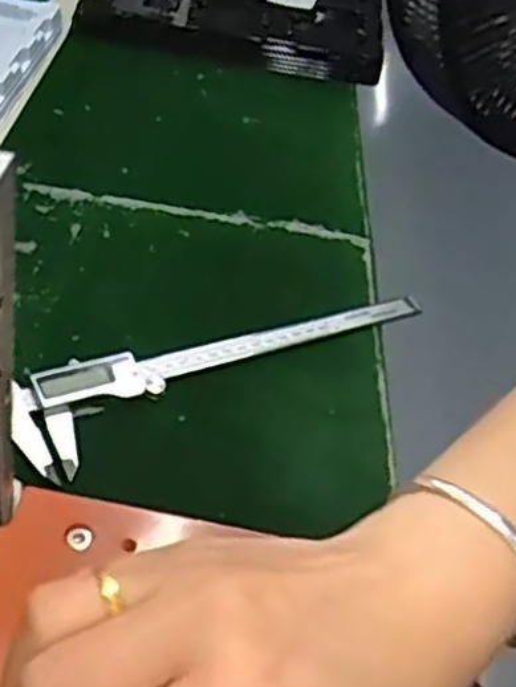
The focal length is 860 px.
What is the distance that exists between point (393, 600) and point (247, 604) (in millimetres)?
47

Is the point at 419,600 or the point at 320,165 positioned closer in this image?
the point at 419,600

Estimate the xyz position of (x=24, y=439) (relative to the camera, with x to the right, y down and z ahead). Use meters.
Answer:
(-0.122, 0.050, 0.443)

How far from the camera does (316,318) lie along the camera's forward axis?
1.851 ft

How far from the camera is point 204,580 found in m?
0.223

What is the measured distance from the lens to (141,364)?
0.489 m

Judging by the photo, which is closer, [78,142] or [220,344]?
[220,344]

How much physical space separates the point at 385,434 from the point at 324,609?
28.8 centimetres

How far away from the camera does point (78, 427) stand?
45.4 cm

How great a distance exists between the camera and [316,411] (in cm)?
51.2

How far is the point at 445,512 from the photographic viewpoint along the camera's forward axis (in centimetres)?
27.2

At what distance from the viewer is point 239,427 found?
1.599 ft

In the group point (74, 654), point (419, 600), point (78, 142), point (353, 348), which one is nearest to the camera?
point (74, 654)

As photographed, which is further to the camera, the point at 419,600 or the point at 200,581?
the point at 419,600

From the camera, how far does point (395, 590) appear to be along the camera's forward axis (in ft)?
0.805

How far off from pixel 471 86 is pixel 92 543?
447 mm

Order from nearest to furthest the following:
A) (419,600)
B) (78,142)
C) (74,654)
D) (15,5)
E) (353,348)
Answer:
(74,654), (419,600), (353,348), (78,142), (15,5)

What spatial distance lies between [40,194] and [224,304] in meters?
0.168

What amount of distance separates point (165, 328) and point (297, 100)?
36.0 cm

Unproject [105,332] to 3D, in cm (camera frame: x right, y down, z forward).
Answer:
(-9.3, -0.7, 51.6)

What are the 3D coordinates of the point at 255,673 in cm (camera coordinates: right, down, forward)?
(-0.1, 7.5, 20.6)

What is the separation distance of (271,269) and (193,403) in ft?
0.493

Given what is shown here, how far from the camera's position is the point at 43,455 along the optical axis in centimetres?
43.9
